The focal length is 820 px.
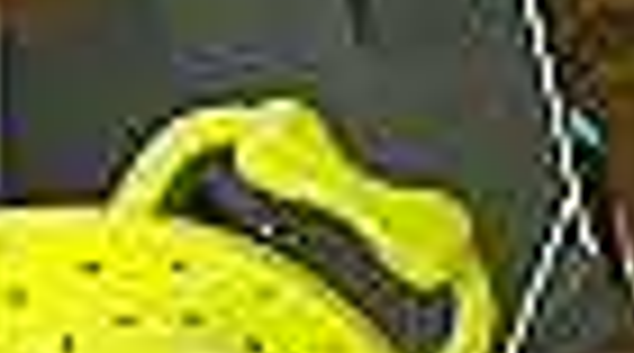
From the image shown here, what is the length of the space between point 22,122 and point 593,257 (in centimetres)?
43.6

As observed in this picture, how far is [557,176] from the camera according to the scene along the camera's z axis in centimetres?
41.7

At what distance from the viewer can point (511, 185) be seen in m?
0.428

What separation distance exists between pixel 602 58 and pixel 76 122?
17.00 inches

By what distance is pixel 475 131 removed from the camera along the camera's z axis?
442 millimetres

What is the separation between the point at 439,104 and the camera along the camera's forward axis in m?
0.454

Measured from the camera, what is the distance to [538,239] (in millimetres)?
416

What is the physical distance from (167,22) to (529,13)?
0.756ft

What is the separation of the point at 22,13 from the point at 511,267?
437 millimetres

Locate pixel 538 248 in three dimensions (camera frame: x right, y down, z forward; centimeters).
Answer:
(11.4, 3.7, 41.5)

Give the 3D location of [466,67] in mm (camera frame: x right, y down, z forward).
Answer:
(82, -59, 450)

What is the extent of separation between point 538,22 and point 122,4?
31.6cm

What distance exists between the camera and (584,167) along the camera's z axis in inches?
16.75

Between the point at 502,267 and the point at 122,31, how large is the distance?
0.338 meters

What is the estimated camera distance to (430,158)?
1.481 ft

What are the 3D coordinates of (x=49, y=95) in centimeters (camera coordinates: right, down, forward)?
(-19.9, -6.0, 62.9)

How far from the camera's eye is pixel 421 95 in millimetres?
459

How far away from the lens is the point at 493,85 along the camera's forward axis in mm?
441
